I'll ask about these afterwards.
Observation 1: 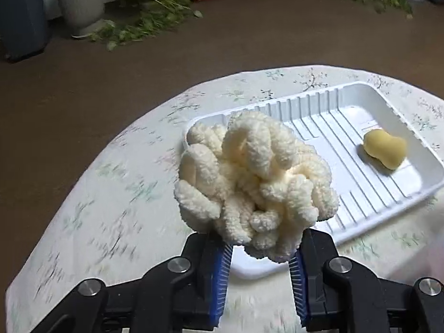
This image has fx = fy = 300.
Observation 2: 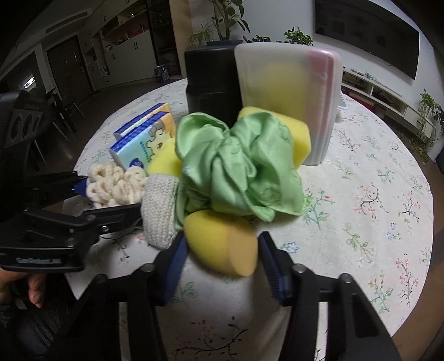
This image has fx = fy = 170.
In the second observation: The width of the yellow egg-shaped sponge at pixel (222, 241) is 4.8 cm.
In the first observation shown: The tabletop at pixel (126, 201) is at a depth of 29.7 cm.
